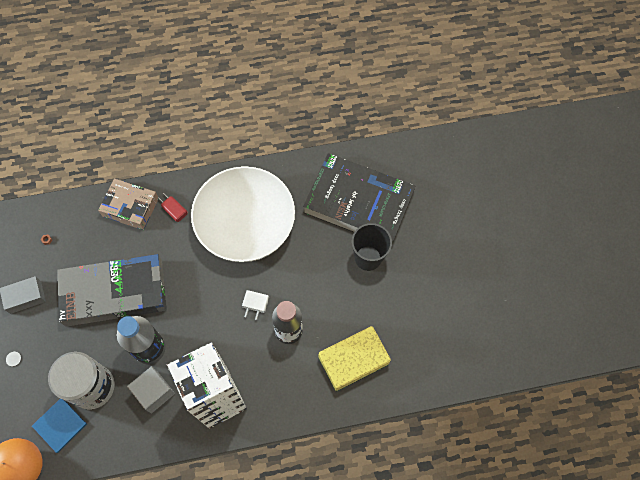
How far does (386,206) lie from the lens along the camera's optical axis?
4.100 ft

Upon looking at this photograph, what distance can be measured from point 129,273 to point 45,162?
1320mm

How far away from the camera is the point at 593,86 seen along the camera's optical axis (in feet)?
8.08

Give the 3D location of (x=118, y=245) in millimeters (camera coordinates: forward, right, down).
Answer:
(1247, -364, 10)

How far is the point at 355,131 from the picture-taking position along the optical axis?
2383mm

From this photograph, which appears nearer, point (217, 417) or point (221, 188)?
point (217, 417)

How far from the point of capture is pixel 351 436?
2009 millimetres

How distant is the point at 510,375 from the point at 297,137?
139.5 centimetres

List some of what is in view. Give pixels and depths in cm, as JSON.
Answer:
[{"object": "can", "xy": [81, 380], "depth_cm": 104.8}, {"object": "bottle", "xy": [140, 339], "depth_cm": 106.1}]

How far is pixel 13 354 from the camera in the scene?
46.07 inches

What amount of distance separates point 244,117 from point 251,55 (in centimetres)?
26.0

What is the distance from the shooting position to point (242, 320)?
1.20 m

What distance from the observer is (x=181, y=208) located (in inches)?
49.51

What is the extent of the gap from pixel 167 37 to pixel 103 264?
5.073 feet

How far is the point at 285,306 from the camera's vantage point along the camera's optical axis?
107.5 cm

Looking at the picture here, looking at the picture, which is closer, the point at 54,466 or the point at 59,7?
the point at 54,466

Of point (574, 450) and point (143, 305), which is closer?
point (143, 305)

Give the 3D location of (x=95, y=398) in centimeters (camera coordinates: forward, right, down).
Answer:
(108.8, -35.4, 25.0)
